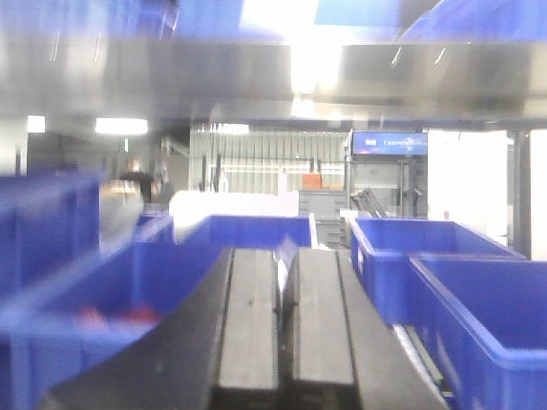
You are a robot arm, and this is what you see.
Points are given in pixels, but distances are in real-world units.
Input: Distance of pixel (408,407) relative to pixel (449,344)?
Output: 32.1in
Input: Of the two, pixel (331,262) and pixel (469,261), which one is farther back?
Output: Pixel (469,261)
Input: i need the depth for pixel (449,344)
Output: 31.8in
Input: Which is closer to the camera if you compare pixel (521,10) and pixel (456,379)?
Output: Pixel (521,10)
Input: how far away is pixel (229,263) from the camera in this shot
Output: 4.3in
